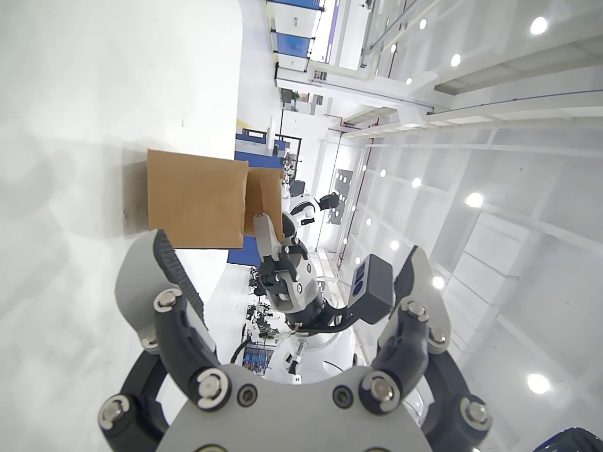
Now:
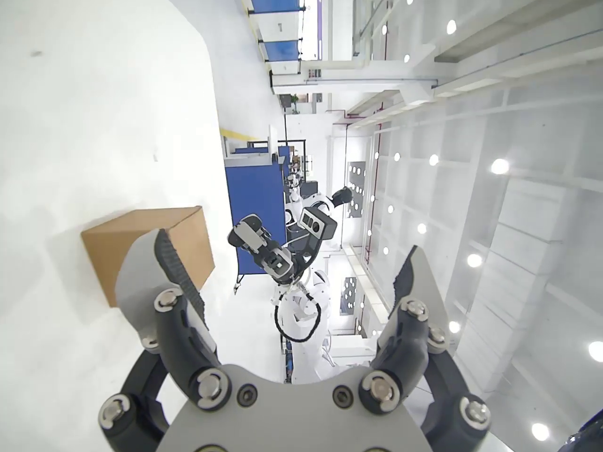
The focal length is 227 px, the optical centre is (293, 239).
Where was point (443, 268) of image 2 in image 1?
hidden
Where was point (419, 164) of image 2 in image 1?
[402, 184]
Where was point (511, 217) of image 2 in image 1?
[476, 248]
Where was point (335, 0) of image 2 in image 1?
[352, 8]
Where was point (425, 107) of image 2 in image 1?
[417, 131]
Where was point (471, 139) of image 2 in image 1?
[453, 169]
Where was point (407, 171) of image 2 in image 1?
[390, 188]
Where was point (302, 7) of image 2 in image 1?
[321, 8]
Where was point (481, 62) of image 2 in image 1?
[476, 100]
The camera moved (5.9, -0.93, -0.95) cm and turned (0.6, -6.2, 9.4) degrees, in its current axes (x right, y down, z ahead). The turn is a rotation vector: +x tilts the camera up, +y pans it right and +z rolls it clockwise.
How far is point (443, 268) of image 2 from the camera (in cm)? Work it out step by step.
Match in image 1: hidden, so can't triangulate
Depth ≈ 520.6 cm
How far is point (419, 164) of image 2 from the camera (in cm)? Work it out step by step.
Match in image 1: (402, 184)
Lens distortion: small
Without the rotation = (402, 184) rotated by (-0.6, 6.2, -9.4) degrees = (422, 163)
Shift in x = 422 - 419 = 3 px, too small to triangulate
Depth ≈ 578.9 cm
